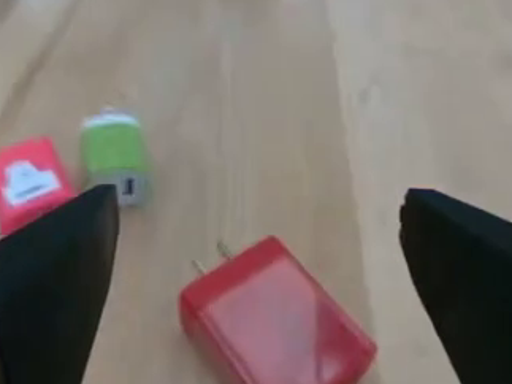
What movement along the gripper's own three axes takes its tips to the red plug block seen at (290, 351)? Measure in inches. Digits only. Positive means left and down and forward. -0.7, 3.0, 1.3
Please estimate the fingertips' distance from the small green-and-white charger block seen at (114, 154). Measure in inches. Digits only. 5.3
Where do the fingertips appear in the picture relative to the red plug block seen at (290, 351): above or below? above
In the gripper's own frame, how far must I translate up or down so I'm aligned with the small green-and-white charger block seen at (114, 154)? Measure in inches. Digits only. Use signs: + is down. 1.7
